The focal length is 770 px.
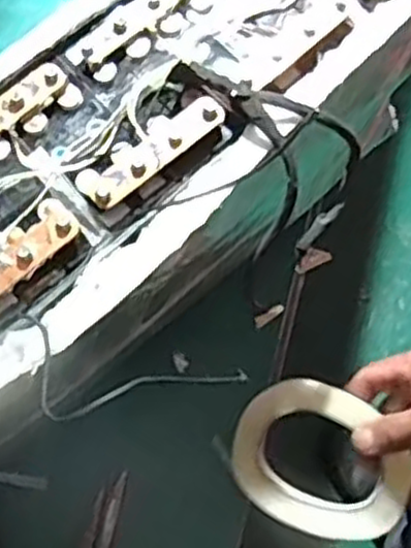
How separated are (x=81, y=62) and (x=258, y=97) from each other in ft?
0.426

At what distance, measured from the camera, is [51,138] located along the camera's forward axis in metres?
0.513

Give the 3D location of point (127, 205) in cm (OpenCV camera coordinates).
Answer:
(-5.1, -4.5, 50.0)

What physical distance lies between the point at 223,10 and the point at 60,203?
19.0 centimetres

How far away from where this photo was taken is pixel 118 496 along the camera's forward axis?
0.652 m

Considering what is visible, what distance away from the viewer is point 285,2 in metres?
0.556

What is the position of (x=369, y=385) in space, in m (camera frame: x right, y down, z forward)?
(0.119, 0.080, 0.612)

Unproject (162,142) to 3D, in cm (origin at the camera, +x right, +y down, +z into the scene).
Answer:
(-2.8, -8.6, 49.8)

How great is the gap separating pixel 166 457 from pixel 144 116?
0.315m

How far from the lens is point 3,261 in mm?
473

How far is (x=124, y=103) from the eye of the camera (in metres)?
0.519

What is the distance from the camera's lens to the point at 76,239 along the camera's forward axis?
1.612 ft

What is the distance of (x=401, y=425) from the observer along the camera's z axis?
570 mm

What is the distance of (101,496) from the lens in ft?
2.129

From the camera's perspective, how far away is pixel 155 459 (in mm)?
686

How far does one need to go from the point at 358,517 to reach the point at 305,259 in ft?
0.631
